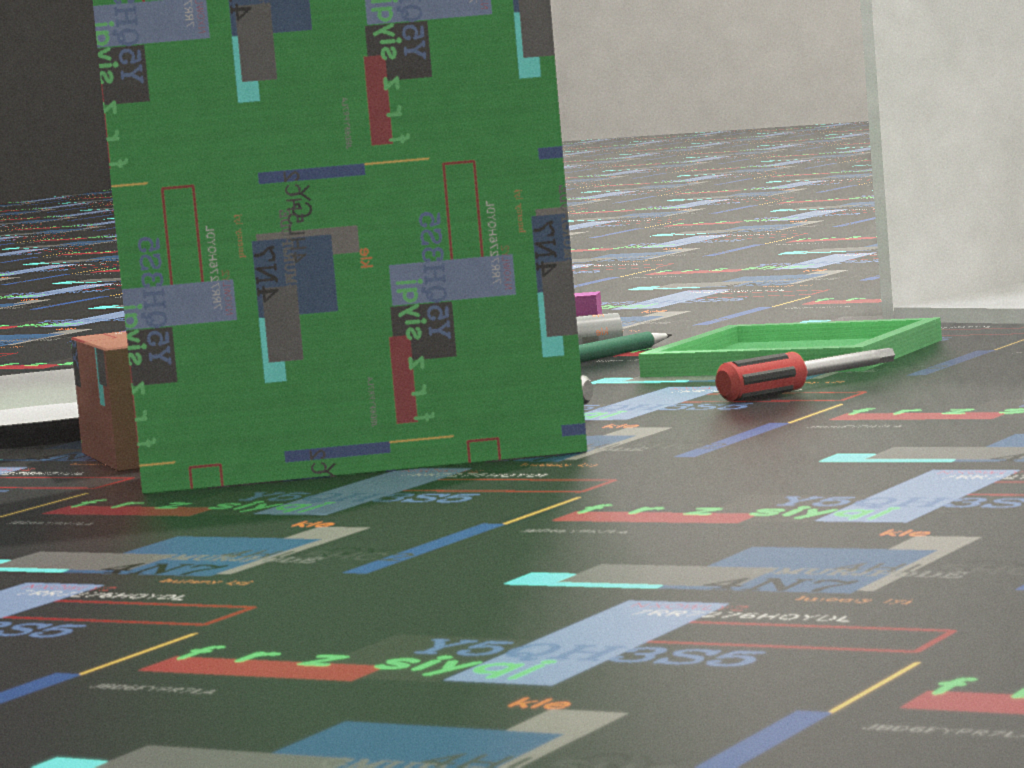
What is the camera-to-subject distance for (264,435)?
1197 mm

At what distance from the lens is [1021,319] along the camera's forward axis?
156.4 centimetres

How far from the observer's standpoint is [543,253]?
1.20 m

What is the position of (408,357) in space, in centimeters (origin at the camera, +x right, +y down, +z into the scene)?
(-4.3, -1.1, 119.8)

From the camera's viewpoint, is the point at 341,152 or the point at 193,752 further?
the point at 341,152

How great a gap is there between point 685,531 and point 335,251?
26.0 cm

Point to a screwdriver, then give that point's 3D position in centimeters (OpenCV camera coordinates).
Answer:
(785, 372), at (12.8, -0.5, 133.9)

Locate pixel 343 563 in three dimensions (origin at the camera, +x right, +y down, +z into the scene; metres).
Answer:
(-0.058, 0.062, 0.990)

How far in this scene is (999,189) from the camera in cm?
169.2

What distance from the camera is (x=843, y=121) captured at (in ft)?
16.60

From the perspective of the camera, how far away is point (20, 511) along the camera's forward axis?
3.871ft

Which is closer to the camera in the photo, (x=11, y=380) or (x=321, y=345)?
(x=321, y=345)

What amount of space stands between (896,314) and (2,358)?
0.61 metres

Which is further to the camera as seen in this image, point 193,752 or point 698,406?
point 698,406

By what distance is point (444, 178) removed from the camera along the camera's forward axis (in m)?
1.19

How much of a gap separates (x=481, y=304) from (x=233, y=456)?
0.12m

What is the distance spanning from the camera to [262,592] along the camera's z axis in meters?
0.95

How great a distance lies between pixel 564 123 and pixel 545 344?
13.697 feet
